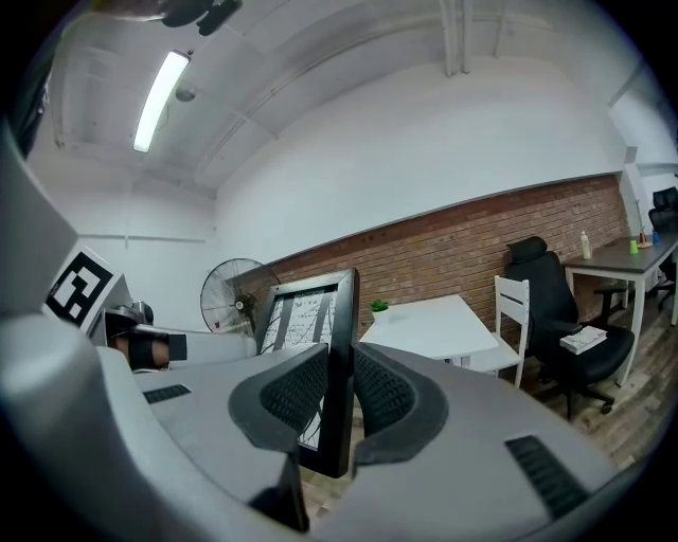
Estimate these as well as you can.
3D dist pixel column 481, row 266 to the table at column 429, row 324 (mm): 742
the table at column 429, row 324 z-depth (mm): 750
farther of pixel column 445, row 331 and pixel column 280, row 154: pixel column 280, row 154
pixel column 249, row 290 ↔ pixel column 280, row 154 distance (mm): 1661
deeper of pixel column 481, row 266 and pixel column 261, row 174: pixel column 261, row 174
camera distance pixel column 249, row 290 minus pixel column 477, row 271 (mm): 317
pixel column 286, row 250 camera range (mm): 1678
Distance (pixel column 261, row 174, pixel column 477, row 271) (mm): 2606
